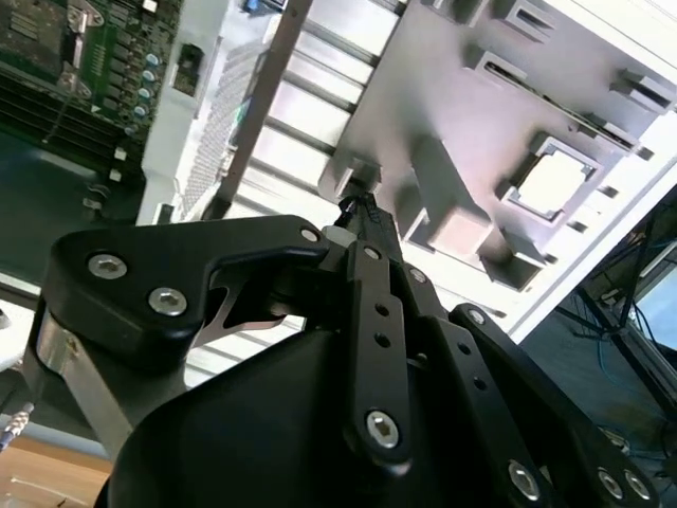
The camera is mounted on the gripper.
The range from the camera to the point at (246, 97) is 305mm.
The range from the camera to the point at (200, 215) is 328mm.
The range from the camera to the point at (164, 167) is 193mm.
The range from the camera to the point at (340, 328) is 96mm.
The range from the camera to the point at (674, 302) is 1284mm.
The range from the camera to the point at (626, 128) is 334mm.
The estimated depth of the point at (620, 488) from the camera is 80mm.
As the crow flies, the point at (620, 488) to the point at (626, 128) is 343mm.
